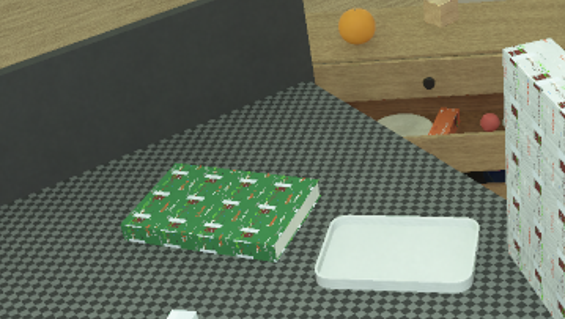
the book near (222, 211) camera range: 1.29 meters.
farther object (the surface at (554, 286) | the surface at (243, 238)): The surface at (243, 238).
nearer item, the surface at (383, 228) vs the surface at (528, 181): The surface at (528, 181).
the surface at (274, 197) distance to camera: 1.30 meters.
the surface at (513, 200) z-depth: 1.11 meters.
